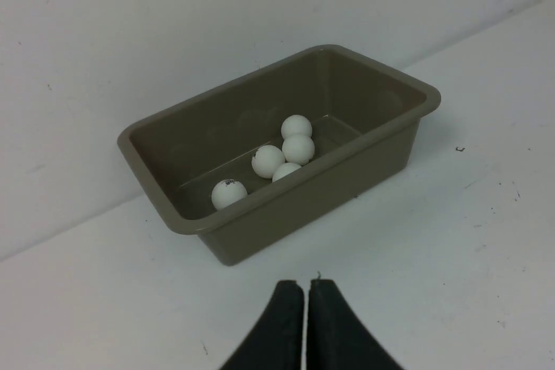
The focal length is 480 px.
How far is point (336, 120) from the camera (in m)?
0.656
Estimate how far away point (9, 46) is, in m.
0.456
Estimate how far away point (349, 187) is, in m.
0.496
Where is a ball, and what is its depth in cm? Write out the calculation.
Location: (268, 159)
Opposite edges: (256, 173), (277, 148)
Apparent span = sqrt((277 - 256)**2 + (173 - 148)**2) = 33 px
Real span ~ 3.9 cm
Depth = focal length * real span / apparent span = 480 * 3.9 / 33 = 56.7 cm
